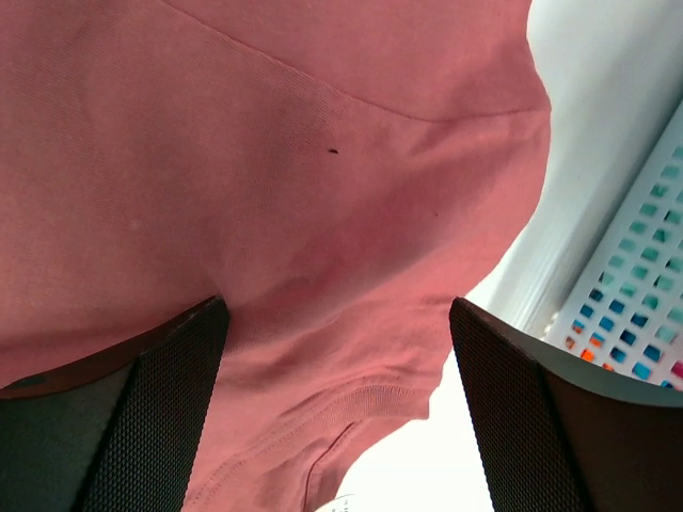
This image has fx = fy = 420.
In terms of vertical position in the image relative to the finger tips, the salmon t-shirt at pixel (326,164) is further up.
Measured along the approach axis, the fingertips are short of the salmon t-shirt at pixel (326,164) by 3 centimetres.
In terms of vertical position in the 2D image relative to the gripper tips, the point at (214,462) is further down.
